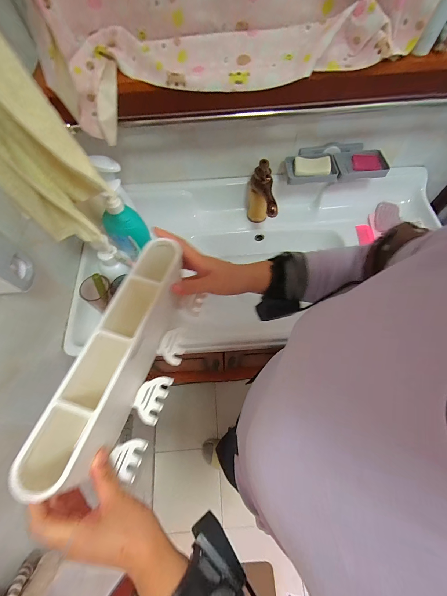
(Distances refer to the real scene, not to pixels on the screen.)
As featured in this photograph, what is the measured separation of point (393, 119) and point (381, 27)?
28.7 centimetres

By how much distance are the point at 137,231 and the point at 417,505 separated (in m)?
0.611

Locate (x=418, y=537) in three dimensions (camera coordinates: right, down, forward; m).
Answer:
(0.099, 0.122, 0.132)

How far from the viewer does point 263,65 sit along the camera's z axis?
1.490 ft

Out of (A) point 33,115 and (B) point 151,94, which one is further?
(B) point 151,94

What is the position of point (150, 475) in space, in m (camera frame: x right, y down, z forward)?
(-0.344, 0.837, 1.225)

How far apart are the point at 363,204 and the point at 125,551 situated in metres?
0.920

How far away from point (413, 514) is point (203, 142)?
0.750 meters

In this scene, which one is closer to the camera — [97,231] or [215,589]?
[215,589]

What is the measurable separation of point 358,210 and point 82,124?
74.6cm

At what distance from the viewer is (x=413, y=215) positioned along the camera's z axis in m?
0.765

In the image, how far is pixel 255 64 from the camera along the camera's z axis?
0.459m

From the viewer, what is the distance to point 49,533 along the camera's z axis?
0.238 metres

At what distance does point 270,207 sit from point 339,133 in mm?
264

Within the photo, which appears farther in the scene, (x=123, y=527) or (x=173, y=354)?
(x=173, y=354)

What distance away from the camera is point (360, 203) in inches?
31.09

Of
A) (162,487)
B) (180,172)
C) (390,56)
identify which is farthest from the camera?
(162,487)

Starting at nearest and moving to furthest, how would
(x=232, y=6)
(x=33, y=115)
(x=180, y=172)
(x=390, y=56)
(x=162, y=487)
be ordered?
(x=33, y=115) → (x=390, y=56) → (x=232, y=6) → (x=180, y=172) → (x=162, y=487)

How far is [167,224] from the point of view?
797 millimetres

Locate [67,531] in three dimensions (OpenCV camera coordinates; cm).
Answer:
(-14.6, 21.8, 24.2)

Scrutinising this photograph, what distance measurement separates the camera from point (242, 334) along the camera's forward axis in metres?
0.617

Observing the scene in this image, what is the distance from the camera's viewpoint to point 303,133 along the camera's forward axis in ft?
2.142

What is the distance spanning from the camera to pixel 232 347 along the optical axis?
2.056 feet
